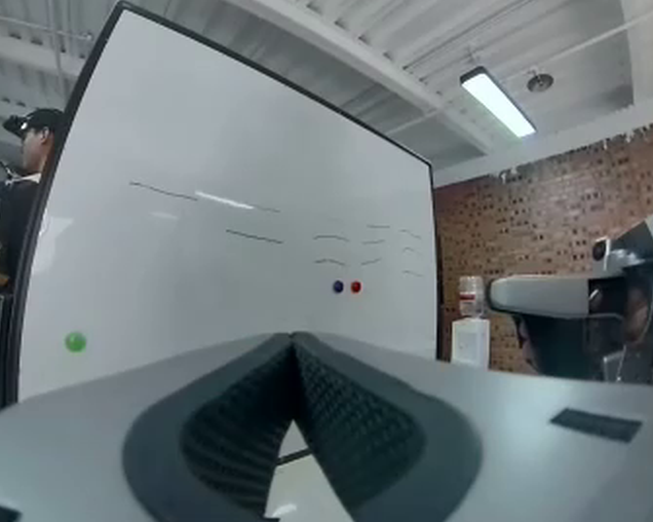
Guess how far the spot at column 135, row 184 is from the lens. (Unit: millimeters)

429mm

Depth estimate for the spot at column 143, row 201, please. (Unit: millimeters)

440mm

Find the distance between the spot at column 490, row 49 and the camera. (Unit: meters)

1.896m

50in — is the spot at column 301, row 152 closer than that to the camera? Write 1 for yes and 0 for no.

1

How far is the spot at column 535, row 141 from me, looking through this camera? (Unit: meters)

3.062m

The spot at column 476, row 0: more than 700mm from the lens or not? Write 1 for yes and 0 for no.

1

